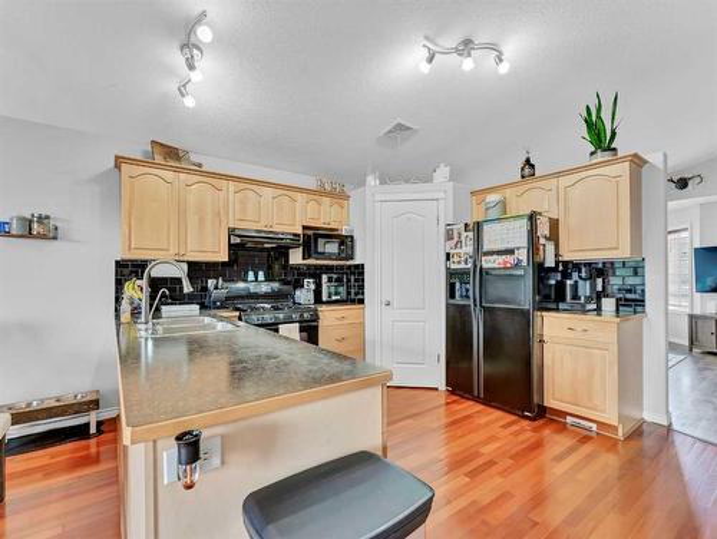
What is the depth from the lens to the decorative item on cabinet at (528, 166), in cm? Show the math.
Edge pixels: (527, 151), (527, 178)
True size across the line of sight ≈ 26.0 cm
Size in the image = 178 - 151 = 27 px
Focal length ≈ 350 px
Depth = focal length * true size / size in the image = 350 * 26.0 / 27 = 337.0 cm
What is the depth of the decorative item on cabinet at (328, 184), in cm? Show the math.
Edge pixels: (315, 182), (346, 188)
True size across the line of sight ≈ 37.7 cm
Size in the image = sqrt((346 - 315)^2 + (188 - 182)^2) = 32 px
Depth = focal length * true size / size in the image = 350 * 37.7 / 32 = 412.3 cm
